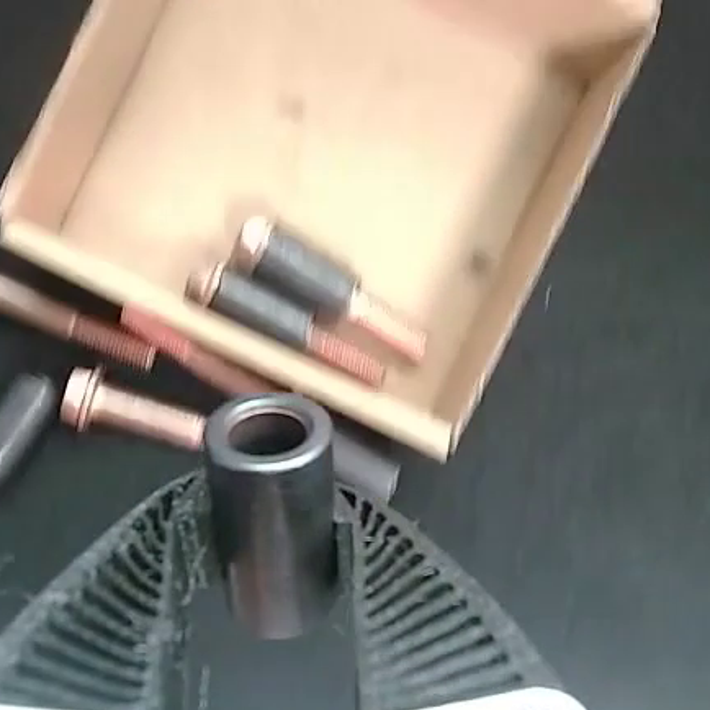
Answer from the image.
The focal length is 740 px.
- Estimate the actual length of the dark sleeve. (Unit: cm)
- 4.1 cm
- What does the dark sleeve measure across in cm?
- 1.9 cm
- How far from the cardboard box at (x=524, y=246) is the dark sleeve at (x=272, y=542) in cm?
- 19.3 cm
